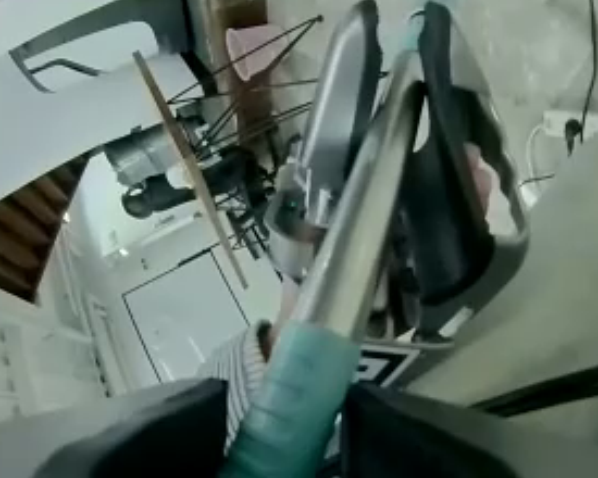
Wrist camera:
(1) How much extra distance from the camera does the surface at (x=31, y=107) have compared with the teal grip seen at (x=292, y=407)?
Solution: 1.44 metres
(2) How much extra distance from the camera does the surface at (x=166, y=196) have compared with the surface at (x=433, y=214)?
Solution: 1.53 metres
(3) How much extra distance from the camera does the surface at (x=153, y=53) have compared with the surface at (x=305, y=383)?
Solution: 1.63 metres
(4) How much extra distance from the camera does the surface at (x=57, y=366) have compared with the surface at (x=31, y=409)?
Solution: 0.62 metres
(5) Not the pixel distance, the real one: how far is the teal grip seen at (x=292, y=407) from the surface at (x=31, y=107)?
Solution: 2.29 metres
